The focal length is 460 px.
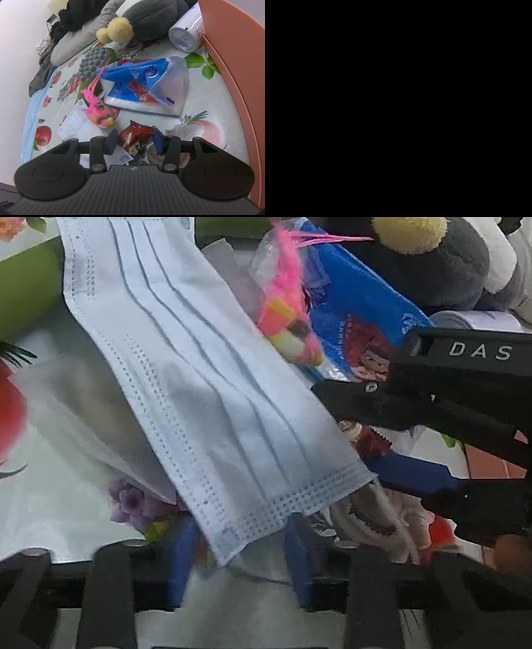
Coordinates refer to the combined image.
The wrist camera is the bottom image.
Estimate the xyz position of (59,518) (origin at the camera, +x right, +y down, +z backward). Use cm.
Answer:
(-7.1, 3.0, -14.6)

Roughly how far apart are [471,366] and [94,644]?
12.2cm

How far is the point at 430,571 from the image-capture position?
90 mm

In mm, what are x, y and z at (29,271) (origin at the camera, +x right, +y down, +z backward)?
(-96, -66, -160)

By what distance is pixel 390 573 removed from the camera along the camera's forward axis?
8.9cm

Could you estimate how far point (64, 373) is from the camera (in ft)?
0.57

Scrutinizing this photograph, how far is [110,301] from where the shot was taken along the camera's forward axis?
178mm

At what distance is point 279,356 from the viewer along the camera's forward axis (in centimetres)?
20.2

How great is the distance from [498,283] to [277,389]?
0.36m

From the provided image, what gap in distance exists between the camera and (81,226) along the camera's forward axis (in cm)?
17.7

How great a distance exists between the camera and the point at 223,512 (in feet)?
0.55

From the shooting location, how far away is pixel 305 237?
24.9 centimetres

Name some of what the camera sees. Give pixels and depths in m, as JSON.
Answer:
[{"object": "pale blue face mask", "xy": [194, 376], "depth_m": 0.173}]

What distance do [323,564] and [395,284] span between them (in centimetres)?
30.6

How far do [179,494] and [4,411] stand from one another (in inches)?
2.94

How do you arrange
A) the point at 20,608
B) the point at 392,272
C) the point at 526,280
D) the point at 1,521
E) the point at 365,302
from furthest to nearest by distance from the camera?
the point at 526,280
the point at 392,272
the point at 365,302
the point at 1,521
the point at 20,608

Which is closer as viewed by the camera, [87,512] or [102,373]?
[87,512]

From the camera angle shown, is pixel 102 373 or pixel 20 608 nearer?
pixel 20 608
